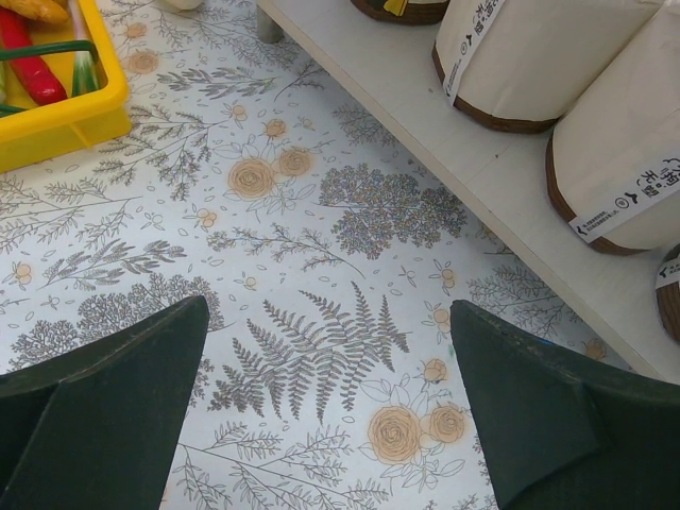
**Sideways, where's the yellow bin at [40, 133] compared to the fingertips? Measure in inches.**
9 in left

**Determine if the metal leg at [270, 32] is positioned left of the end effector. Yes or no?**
yes

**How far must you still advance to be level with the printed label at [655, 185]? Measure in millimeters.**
approximately 97 mm

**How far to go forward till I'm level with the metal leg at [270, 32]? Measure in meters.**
approximately 0.34 m

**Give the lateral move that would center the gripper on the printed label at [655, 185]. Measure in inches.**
7 in right

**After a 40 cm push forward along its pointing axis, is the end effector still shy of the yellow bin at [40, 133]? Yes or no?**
no

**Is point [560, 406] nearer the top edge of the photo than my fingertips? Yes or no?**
no

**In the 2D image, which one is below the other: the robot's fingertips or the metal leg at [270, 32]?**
the robot's fingertips

